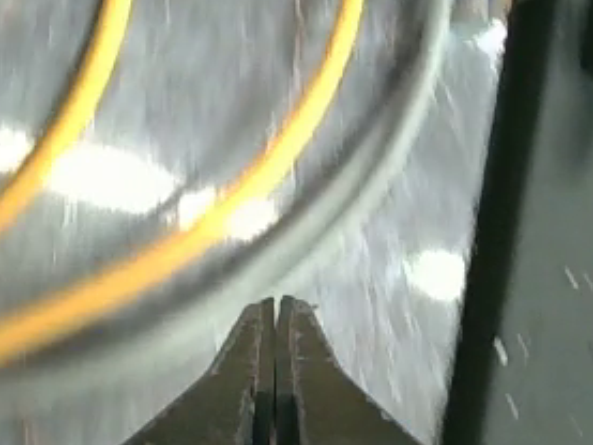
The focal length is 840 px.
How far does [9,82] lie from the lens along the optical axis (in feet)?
0.588

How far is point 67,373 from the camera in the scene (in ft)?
0.598

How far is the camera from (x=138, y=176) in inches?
7.57

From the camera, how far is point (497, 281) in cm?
24.4

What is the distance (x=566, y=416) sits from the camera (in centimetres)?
25.0

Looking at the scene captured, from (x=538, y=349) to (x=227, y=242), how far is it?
0.104m

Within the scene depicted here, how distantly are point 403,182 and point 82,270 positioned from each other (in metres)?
0.090

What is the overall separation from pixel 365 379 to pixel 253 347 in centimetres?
10.3

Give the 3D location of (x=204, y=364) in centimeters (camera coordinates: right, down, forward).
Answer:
(-2.2, 3.4, 19.9)

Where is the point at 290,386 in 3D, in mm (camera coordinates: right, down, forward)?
(-1, 21, 106)

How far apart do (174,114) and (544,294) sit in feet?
0.407

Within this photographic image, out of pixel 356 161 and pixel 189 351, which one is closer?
pixel 189 351

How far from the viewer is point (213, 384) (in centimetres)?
10.5

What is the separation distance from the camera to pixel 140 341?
0.627ft

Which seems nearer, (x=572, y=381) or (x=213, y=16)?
(x=213, y=16)

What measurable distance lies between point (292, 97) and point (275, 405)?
0.125 meters

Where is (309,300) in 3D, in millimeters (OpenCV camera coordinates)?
(3, 20, 213)

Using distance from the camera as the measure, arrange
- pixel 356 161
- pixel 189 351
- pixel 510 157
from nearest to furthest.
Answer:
pixel 189 351 < pixel 356 161 < pixel 510 157

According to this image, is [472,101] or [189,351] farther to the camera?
[472,101]

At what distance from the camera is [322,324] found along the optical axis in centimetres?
21.4

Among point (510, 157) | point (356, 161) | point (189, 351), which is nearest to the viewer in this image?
point (189, 351)

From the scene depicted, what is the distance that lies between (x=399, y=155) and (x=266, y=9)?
0.174 ft

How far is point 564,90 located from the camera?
256 millimetres
